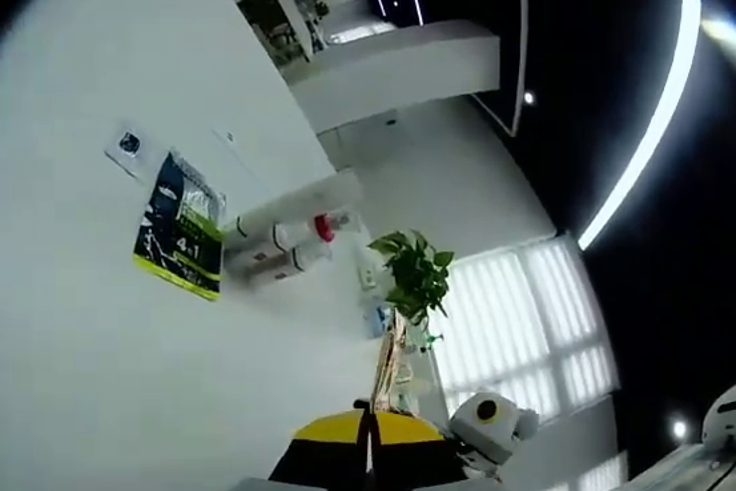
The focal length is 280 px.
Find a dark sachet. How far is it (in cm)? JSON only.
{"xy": [183, 229], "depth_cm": 25.1}
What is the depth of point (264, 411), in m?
0.30
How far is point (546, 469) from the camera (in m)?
1.62
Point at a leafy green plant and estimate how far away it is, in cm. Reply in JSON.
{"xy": [414, 274], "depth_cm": 103.6}
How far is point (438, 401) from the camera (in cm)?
212.3
